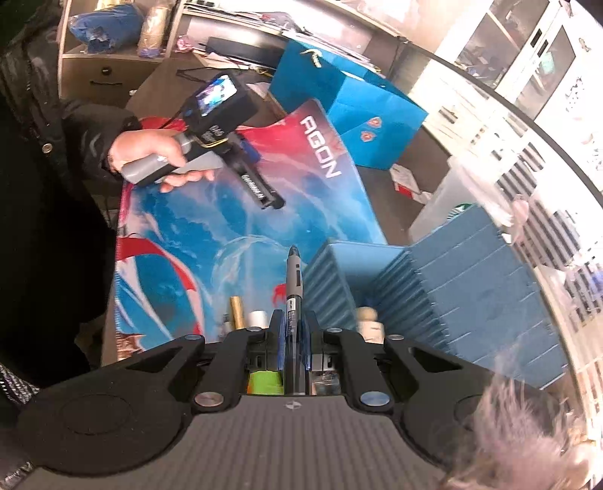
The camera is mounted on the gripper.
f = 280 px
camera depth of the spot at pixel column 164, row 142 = 288 mm.
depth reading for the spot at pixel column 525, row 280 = 202 mm.
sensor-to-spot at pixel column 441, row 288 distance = 262 mm.
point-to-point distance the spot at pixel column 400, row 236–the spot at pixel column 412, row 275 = 230 mm.
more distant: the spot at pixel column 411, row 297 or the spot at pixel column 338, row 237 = The spot at pixel column 338, row 237.
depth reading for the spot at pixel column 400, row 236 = 504 mm.
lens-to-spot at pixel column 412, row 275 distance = 292 mm.
